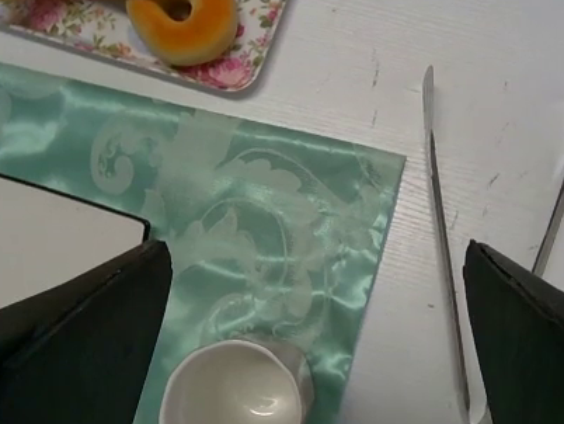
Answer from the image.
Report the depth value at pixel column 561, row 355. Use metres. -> 0.083 m
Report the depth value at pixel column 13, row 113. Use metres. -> 0.486 m
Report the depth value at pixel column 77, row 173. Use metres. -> 0.469 m
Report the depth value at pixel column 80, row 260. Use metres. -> 0.449 m
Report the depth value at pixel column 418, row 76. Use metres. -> 0.440 m
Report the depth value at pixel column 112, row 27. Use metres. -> 0.486 m
